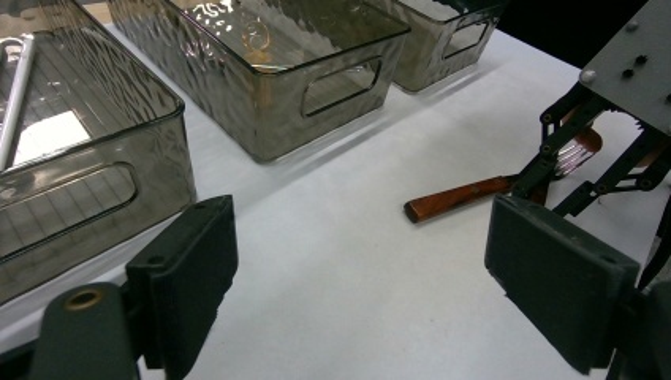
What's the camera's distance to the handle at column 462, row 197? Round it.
26 centimeters

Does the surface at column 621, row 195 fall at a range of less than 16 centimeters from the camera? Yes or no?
no

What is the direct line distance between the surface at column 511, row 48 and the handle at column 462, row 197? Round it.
35 centimeters

